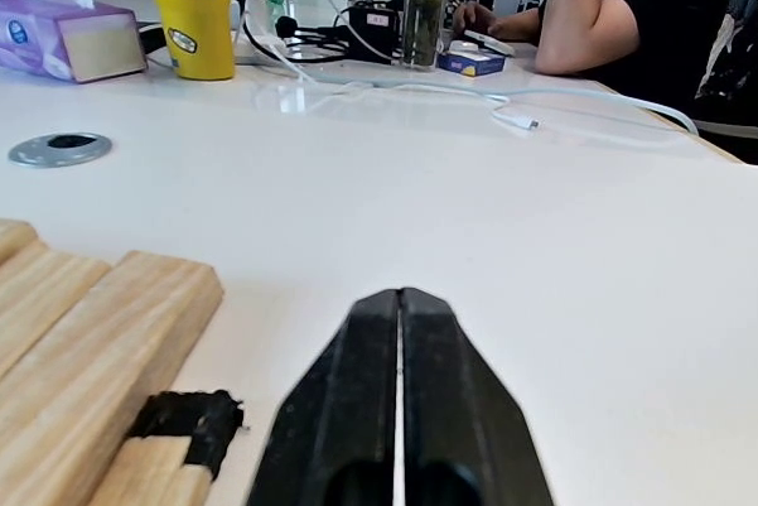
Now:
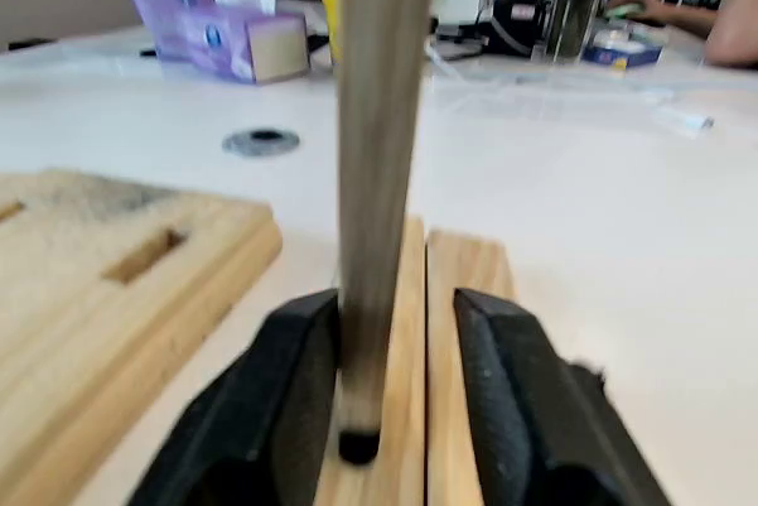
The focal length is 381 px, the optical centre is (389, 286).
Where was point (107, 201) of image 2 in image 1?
out of view
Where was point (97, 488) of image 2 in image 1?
out of view
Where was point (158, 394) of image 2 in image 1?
out of view
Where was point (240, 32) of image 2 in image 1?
[49, 28]
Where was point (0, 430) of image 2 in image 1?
out of view
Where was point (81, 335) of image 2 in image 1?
out of view
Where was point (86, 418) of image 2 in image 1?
out of view
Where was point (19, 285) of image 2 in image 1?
out of view
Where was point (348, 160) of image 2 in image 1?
moved
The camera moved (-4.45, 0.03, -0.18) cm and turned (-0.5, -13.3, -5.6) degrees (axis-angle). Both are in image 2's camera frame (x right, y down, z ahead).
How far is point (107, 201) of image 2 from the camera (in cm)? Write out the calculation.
Match in image 1: out of view, so can't triangulate
Depth ~ 18.2 cm
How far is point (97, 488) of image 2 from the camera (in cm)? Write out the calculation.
Match in image 1: out of view, so can't triangulate
Depth ~ 11.0 cm
